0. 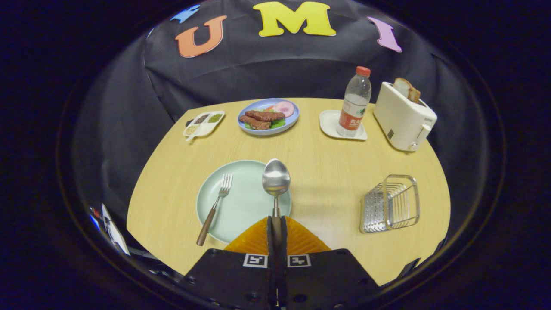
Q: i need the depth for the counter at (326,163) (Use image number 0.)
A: 322 millimeters
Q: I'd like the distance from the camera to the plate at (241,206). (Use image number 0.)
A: 269 millimeters
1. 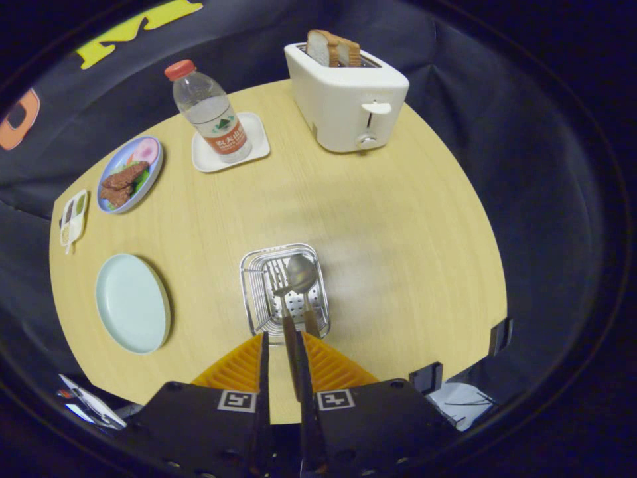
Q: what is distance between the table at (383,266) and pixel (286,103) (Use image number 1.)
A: 405 millimeters
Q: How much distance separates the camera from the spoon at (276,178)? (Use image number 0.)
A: 174 millimeters
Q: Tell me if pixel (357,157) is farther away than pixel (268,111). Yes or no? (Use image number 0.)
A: no
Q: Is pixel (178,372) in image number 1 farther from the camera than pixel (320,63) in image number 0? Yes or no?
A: no
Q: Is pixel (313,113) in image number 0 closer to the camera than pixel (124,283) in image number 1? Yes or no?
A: no
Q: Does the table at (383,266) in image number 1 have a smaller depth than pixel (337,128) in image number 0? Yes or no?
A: yes
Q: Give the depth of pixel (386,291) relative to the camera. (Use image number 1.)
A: 287 millimeters
